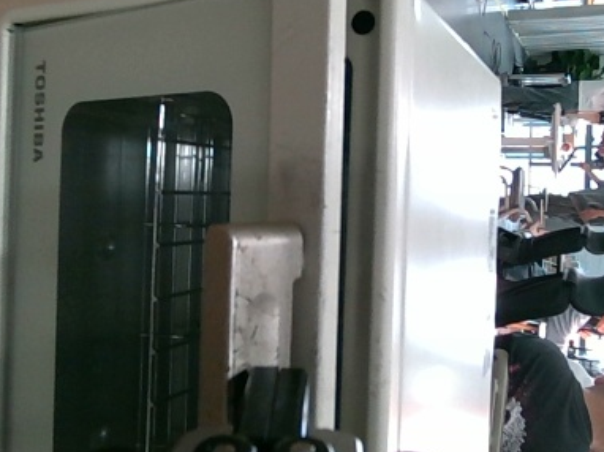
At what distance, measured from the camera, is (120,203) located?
251 millimetres

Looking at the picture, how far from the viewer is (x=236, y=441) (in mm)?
113

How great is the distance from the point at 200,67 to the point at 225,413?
0.382 ft

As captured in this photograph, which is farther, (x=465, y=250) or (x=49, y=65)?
(x=465, y=250)

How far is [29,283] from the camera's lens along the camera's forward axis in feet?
0.857

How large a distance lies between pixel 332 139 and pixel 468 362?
0.162 metres

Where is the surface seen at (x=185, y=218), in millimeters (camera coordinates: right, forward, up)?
(-46, 246, 3)

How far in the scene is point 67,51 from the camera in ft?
0.803

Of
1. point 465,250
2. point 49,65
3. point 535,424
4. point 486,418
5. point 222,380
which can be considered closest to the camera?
point 222,380

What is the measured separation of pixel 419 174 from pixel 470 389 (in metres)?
0.141

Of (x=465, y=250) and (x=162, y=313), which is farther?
(x=465, y=250)

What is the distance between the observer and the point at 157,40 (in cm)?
21.9

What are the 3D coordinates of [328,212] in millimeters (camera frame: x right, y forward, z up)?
(8, 174, 4)

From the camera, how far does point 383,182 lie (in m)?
0.183

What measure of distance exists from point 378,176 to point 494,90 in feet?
0.571

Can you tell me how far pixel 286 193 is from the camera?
0.597ft

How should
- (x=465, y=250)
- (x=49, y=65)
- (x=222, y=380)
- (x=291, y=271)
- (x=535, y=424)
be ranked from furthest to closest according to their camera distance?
(x=535, y=424) > (x=465, y=250) > (x=49, y=65) > (x=291, y=271) > (x=222, y=380)

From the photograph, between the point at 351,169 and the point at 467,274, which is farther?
the point at 467,274

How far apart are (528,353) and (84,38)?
1.487m

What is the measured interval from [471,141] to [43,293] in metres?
0.198

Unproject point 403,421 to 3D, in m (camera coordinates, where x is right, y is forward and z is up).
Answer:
(0.033, 0.198, -0.062)

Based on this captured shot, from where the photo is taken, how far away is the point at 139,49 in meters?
0.225

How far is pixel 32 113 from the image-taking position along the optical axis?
0.256 meters
